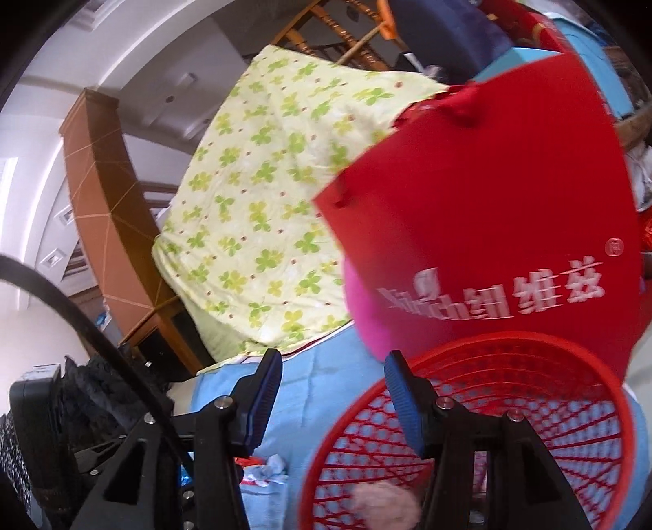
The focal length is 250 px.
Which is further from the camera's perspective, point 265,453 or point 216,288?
point 216,288

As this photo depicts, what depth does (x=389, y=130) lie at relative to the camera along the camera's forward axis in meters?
0.447

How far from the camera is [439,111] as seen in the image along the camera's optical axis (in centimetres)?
11.5

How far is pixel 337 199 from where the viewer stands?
0.216 meters

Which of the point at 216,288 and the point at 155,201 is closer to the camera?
the point at 216,288

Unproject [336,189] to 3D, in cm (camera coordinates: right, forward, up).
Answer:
(0.5, 21.0, 8.7)

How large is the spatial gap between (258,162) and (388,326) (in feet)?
3.203

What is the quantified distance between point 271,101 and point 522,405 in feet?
3.882

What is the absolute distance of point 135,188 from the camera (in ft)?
3.761

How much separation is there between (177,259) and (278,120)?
0.830 m

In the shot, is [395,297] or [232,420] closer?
[232,420]

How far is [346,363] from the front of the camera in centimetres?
58.0

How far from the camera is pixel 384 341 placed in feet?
1.425

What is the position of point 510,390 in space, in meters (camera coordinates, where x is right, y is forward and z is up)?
(0.171, 0.177, -0.098)

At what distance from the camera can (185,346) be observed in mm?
1063

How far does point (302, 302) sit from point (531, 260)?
892mm

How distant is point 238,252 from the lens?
1.081 m
